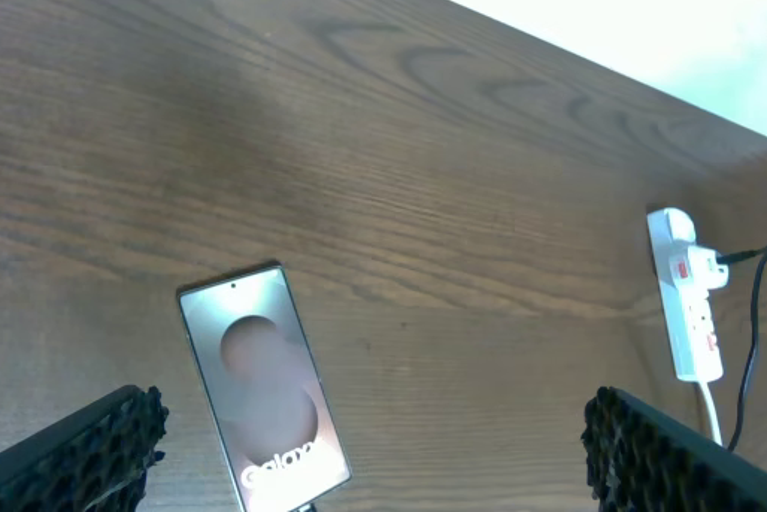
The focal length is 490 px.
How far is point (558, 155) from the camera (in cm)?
56.4
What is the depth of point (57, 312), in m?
0.30
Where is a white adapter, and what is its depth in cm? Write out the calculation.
Position in the image: (691, 273)
Opposite edges: (681, 211), (712, 380)
Span in the image = sqrt((712 - 681)**2 + (380 - 211)**2) = 172 px
Physical span ~ 20.1 cm
Depth = focal length * physical span / span in the image = 490 * 20.1 / 172 = 57.3 cm
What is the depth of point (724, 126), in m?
0.78
